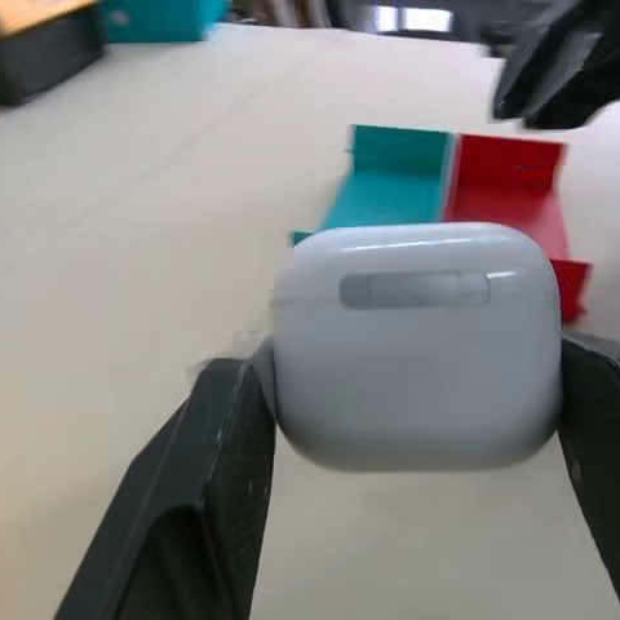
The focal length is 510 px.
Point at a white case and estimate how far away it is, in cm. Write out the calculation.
Pixel: (417, 332)
Endpoints: (274, 346), (559, 346)
Apparent span = 559 - 274 = 285 px
Physical span: about 4.9 cm
Depth = focal length * physical span / apparent span = 510 * 4.9 / 285 = 8.8 cm
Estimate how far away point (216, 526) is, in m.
0.061
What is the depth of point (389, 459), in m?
0.088
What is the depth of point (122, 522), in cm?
5.9
